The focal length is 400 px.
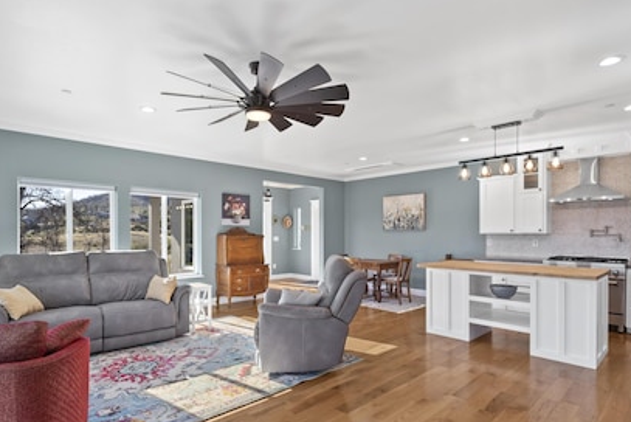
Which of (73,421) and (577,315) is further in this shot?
(577,315)

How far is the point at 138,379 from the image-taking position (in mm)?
3284

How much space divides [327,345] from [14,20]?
3370 mm

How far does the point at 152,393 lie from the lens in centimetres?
299

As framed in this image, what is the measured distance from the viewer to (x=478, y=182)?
7.66 meters

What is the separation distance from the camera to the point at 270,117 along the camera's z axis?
11.0ft

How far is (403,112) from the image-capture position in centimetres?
486

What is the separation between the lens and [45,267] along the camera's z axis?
14.4ft

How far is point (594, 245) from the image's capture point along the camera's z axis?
241 inches

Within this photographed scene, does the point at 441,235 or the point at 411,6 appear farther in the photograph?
the point at 441,235

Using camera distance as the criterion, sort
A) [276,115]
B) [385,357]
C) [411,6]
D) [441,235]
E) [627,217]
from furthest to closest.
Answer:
1. [441,235]
2. [627,217]
3. [385,357]
4. [276,115]
5. [411,6]

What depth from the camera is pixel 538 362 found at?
13.0ft

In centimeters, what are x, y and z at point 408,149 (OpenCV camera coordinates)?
(152, -97, 688)

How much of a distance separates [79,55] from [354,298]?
3.04 m

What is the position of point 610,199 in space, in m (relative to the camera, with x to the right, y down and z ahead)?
(4.06, -0.12, 5.84)

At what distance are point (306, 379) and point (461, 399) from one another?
1.24 metres

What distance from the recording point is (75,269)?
4.62 metres

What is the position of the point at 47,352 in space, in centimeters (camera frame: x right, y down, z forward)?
(-127, 67, 178)

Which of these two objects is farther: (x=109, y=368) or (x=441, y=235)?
(x=441, y=235)

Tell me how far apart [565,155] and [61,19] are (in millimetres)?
6361

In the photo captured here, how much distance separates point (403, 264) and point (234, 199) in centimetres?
338

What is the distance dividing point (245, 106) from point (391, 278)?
5.29m

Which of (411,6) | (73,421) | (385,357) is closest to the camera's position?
(73,421)
